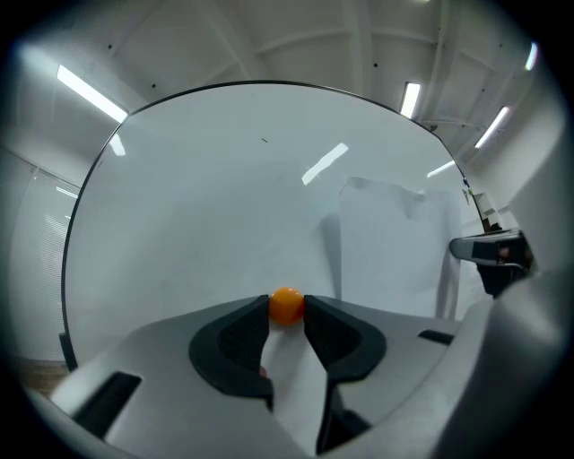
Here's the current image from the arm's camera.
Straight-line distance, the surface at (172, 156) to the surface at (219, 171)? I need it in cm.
8.9 cm.
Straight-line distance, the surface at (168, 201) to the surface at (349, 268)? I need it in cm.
20.9 cm.
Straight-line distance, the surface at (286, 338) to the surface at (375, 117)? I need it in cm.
45.0 cm.
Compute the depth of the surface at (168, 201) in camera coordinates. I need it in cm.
12.3 cm.
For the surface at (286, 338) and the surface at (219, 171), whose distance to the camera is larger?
The surface at (219, 171).
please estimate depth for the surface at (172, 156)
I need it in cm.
14.2 cm.
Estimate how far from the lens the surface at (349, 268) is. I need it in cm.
12.6 cm.
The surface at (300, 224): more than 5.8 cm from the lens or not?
Yes.
